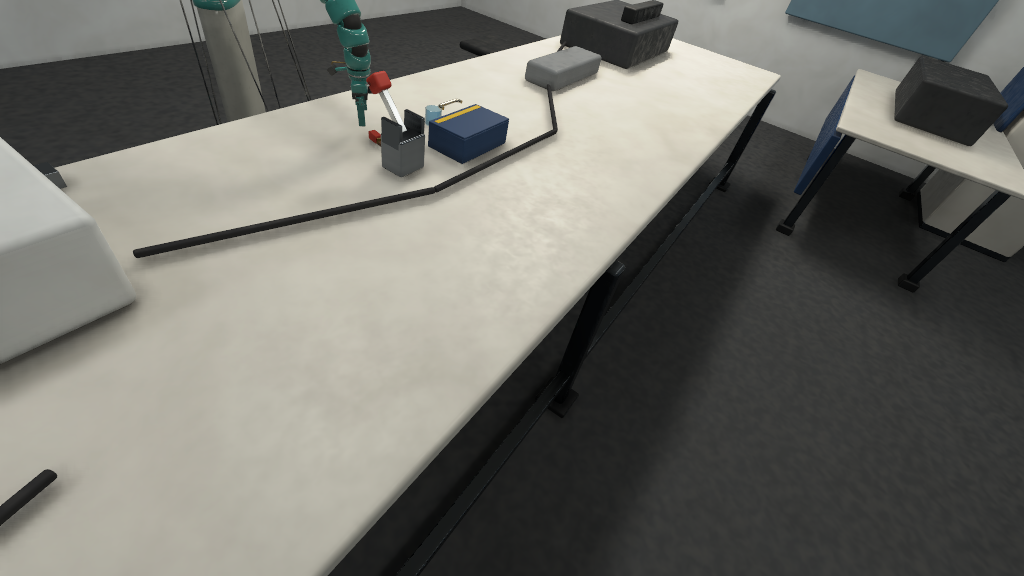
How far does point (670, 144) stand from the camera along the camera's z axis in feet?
6.526

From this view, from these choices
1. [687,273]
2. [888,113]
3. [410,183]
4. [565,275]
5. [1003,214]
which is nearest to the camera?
[565,275]

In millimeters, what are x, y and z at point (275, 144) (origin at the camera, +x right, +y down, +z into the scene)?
(-761, -462, 1460)

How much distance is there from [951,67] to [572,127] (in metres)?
3.106

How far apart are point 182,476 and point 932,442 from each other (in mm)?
2810

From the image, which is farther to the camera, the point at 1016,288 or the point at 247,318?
the point at 1016,288

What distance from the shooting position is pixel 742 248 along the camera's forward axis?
297.5 centimetres

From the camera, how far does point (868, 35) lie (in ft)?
13.209

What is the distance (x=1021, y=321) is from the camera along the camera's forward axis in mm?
2903

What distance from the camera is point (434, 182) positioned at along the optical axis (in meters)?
1.454

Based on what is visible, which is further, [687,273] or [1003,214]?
[1003,214]

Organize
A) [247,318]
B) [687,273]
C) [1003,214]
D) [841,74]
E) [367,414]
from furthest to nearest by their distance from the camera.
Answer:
[841,74] → [1003,214] → [687,273] → [247,318] → [367,414]

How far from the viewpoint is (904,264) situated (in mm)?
3176

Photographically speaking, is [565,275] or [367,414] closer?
[367,414]

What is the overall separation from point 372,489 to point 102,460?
0.422 metres

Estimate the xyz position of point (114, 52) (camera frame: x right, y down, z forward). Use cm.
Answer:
(-305.3, -180.9, 348.5)

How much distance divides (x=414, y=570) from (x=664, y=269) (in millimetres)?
2061

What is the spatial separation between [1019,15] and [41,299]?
5913 mm

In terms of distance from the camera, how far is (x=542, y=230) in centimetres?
136.3

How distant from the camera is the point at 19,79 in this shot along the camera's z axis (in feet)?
9.808

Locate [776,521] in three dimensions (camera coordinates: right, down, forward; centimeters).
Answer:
(97.4, 86.0, 167.0)

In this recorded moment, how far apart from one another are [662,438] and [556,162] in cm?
117.7

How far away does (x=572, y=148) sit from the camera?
70.81 inches
